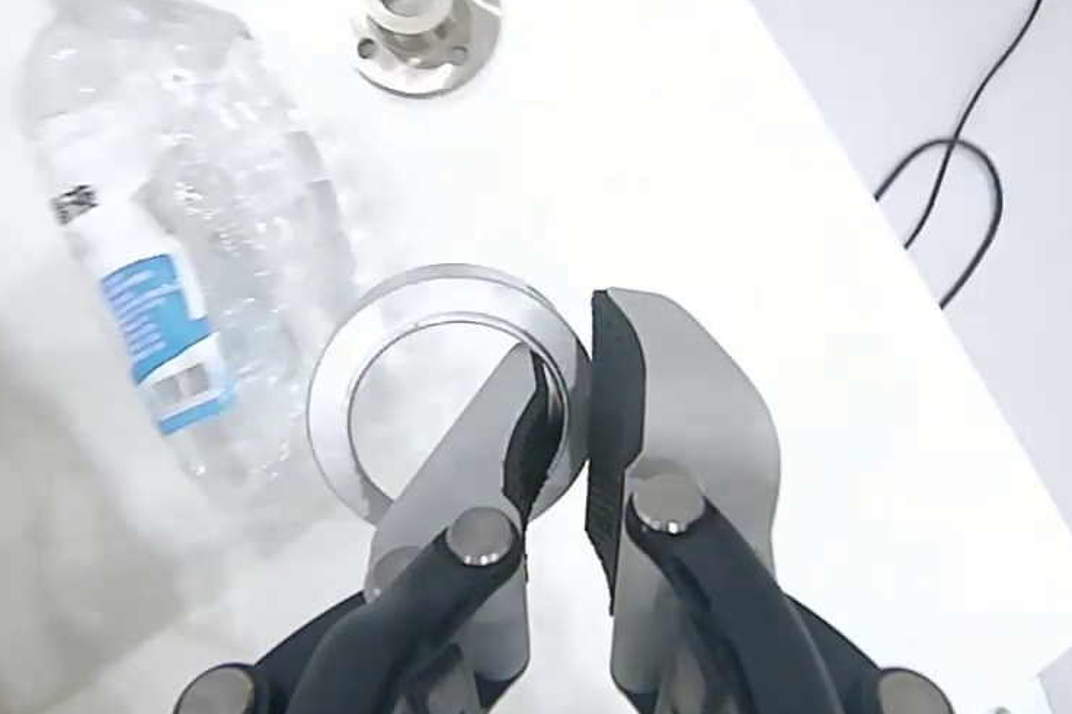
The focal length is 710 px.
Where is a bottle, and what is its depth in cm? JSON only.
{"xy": [191, 195], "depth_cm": 19.5}
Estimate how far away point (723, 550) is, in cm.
7.5
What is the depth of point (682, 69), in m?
0.246
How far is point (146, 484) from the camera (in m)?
0.246
